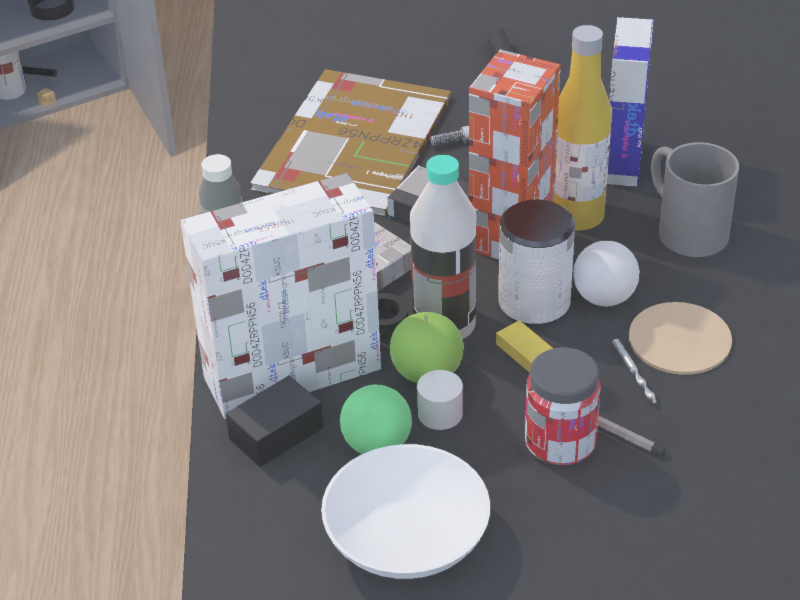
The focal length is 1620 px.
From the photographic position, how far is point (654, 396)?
61.37 inches

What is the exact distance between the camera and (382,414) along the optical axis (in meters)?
1.477

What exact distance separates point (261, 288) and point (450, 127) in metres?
0.506

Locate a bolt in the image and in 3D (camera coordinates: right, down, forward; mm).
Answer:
[451, 137], at (59, -187, 1871)

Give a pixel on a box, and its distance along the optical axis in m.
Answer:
(285, 290), 1.489 m

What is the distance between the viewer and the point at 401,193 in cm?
176.7

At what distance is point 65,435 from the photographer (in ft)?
8.811

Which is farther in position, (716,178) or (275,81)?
(275,81)

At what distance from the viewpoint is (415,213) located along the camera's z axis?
1551mm

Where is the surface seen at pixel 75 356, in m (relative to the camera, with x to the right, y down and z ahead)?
(-0.565, 0.098, 2.826)

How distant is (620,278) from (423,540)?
0.359 metres

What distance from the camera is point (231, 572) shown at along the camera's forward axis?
4.668 ft

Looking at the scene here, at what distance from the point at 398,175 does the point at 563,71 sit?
0.966 ft

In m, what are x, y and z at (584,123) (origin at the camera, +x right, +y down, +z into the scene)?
(0.189, -0.181, 1.666)

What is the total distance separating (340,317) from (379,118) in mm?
434

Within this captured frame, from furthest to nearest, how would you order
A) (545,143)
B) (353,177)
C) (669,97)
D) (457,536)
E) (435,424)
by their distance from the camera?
1. (669,97)
2. (353,177)
3. (545,143)
4. (435,424)
5. (457,536)

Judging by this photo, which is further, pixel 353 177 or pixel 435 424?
pixel 353 177

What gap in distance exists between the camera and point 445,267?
5.134 feet

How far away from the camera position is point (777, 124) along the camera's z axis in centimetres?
189.3
